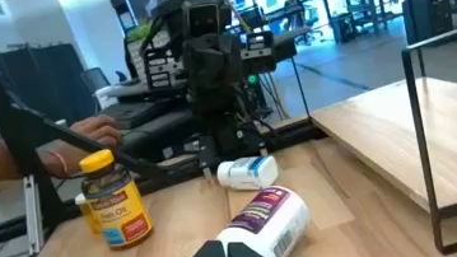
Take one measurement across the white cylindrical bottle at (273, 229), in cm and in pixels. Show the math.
Actual size ≈ 6.0 cm
Endpoints: (244, 209), (294, 244)
Apparent size = √((294 − 244)² + (244 − 209)²) = 61 px
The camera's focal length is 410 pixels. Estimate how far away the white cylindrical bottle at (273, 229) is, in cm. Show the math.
Depth = focal length × actual size ÷ apparent size = 410 × 6.0 ÷ 61 = 40.3 cm
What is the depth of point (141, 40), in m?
1.266
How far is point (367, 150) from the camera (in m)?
0.496
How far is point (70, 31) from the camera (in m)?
4.393
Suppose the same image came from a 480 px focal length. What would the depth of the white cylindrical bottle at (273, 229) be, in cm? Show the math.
Depth = focal length × actual size ÷ apparent size = 480 × 6.0 ÷ 61 = 47.2 cm
